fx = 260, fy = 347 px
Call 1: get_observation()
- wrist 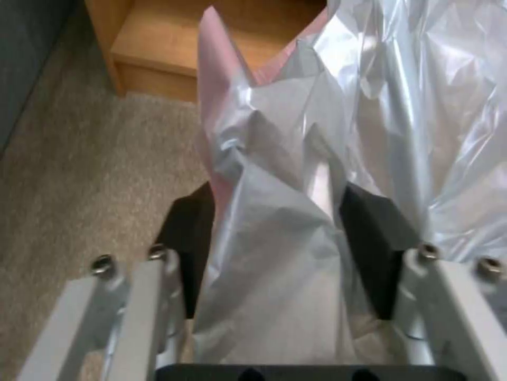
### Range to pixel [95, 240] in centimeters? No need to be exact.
Approximately 35 cm

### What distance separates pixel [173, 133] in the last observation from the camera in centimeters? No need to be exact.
Approximately 43 cm

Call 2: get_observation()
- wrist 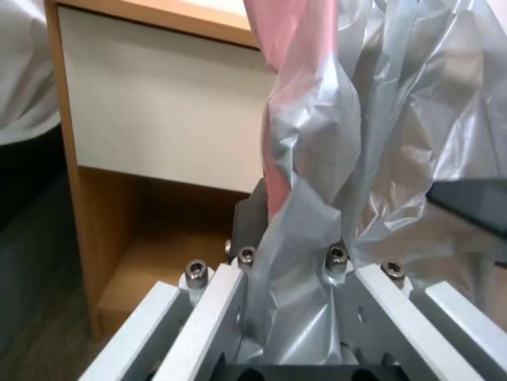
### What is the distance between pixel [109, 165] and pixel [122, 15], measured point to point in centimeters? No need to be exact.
Approximately 14 cm

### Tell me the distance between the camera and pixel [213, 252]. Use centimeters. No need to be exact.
Approximately 58 cm

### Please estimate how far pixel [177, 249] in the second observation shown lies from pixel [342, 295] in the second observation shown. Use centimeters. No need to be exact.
Approximately 52 cm

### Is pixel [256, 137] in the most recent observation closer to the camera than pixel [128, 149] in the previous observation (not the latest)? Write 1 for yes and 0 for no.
1

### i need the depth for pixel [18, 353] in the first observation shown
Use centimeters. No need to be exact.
Approximately 29 cm

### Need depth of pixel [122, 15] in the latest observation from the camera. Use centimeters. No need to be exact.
Approximately 26 cm

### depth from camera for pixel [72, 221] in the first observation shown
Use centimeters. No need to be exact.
Approximately 36 cm

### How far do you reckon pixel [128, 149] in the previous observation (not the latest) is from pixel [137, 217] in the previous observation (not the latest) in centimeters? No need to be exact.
Approximately 9 cm

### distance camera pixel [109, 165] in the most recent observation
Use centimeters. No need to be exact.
Approximately 33 cm

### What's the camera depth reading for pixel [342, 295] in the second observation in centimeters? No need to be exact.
Approximately 9 cm

